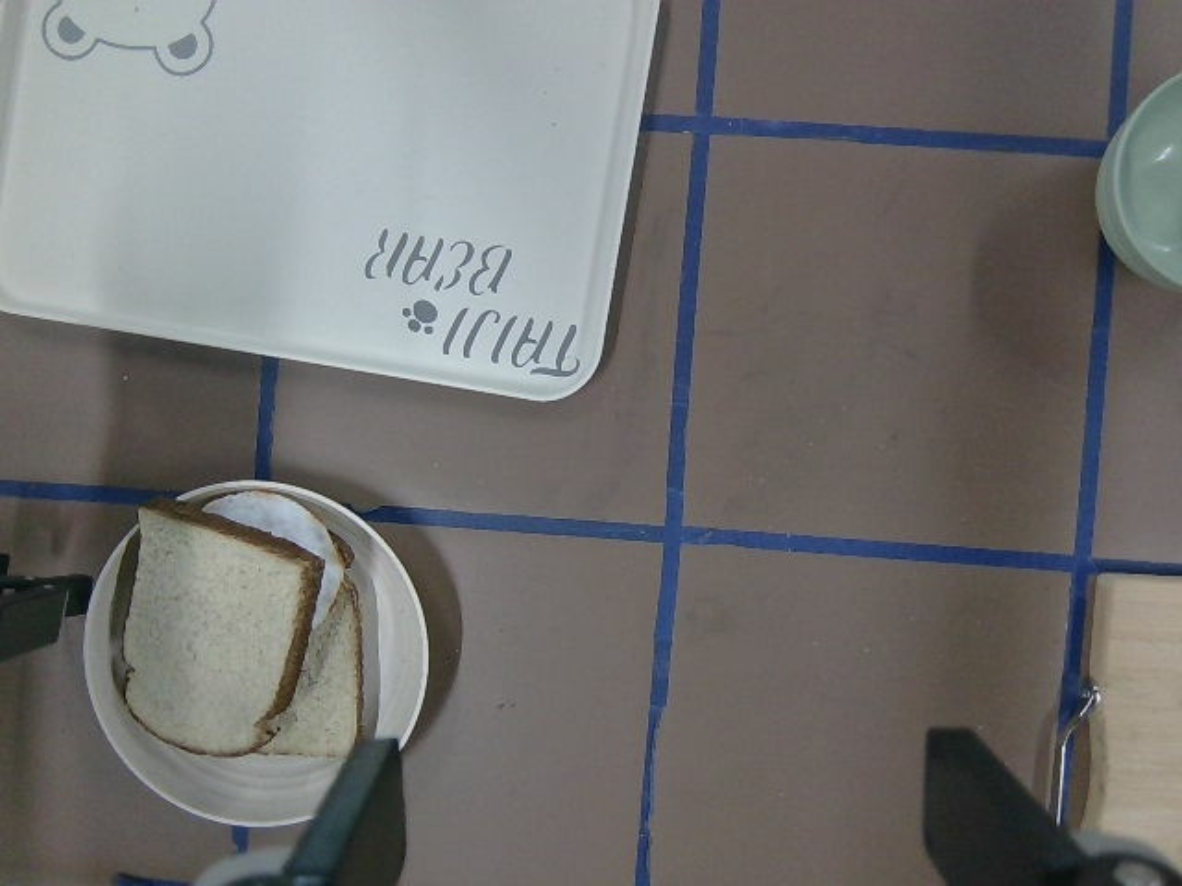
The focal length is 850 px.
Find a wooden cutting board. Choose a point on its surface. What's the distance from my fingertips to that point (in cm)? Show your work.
Where the fingertips would meet: at (659, 758), depth ≈ 16.0 cm
Wooden cutting board: at (1134, 659), depth ≈ 48.1 cm
Ahead = object depth - fingertip depth = 48.1 - 16.0 = 32.1 cm
Right of the fingertips ≈ 29.1 cm
Down from the fingertips ≈ 6.6 cm
Distance = √(ahead² + right² + down²) = √(32.1² + 29.1² + 6.6²) = 43.8 cm
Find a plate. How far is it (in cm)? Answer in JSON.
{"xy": [255, 792], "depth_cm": 50.6}
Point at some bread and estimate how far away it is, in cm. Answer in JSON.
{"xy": [224, 591], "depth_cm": 46.5}
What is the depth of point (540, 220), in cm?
50.0
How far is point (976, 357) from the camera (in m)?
0.495
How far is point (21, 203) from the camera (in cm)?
50.9
